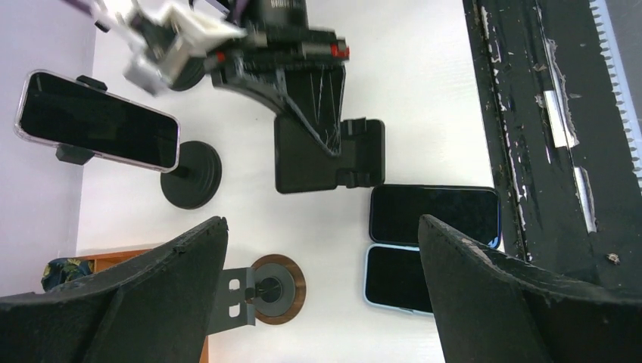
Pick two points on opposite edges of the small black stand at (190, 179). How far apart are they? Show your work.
True span: about 11.1 cm
Edge pixels: (174, 205), (212, 147)
Span in the image = sqrt((212 - 174)^2 + (205 - 147)^2) = 69 px
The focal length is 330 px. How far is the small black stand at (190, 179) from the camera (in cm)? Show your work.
Depth = focal length * true span / span in the image = 330 * 11.1 / 69 = 53.1 cm
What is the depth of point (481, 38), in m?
0.422
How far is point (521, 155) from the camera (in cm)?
38.2
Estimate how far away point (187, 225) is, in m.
0.521
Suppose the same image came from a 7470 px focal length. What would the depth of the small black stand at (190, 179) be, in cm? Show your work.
Depth = focal length * true span / span in the image = 7470 * 11.1 / 69 = 1201.7 cm
